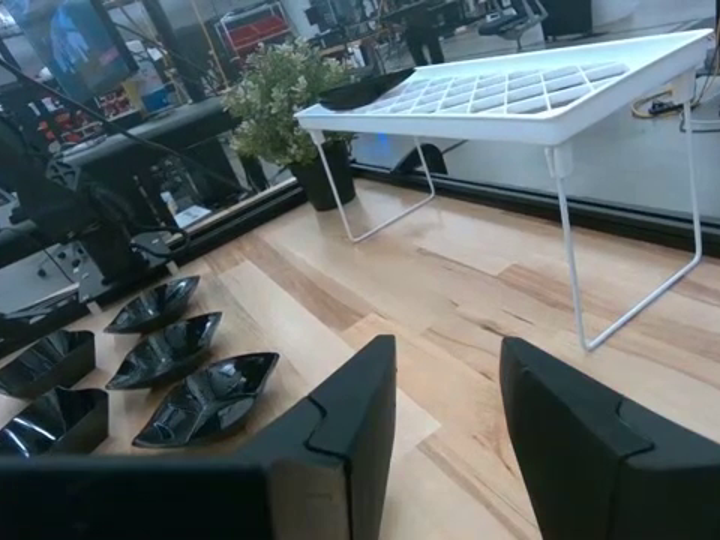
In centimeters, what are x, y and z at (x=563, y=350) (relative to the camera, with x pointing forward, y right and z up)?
(30.3, 13.1, -5.2)

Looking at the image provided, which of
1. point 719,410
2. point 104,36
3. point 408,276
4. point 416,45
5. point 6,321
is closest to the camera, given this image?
point 719,410

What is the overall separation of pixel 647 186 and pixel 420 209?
6.664ft

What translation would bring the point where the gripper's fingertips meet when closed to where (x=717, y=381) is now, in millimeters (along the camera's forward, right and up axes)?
(135, 171, -41)

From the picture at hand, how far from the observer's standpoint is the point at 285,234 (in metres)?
0.67

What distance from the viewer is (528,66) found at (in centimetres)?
36.4

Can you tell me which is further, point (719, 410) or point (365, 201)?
point (365, 201)

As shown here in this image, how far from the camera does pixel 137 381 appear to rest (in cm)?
42.3

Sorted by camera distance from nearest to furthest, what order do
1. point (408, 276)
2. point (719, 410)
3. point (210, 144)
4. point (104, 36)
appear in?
point (719, 410) → point (408, 276) → point (104, 36) → point (210, 144)

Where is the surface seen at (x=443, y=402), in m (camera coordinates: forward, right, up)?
(0.302, 0.053, -0.083)

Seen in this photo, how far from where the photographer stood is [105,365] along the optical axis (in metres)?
0.51

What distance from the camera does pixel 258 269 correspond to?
59.7cm

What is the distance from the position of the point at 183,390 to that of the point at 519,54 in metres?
0.38

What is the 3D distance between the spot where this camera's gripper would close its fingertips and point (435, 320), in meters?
0.28

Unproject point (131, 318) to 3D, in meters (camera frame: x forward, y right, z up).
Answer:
(0.546, -0.245, -0.053)

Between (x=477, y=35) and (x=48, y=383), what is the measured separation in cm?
401.1

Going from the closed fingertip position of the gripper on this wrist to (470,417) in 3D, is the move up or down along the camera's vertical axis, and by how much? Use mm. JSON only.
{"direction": "down", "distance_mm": 69}

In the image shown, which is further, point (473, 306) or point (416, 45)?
point (416, 45)

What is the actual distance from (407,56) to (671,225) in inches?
144.47

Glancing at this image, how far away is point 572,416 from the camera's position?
68 mm

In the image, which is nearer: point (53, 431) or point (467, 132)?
point (467, 132)

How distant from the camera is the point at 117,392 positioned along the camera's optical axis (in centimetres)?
45.5

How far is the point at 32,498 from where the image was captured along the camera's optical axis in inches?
1.49

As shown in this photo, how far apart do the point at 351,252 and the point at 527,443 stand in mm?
468

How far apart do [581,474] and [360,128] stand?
0.36 meters

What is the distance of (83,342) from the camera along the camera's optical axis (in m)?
0.51

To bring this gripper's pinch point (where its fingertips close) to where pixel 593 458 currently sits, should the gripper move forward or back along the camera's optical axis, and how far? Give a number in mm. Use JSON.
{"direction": "back", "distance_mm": 45}
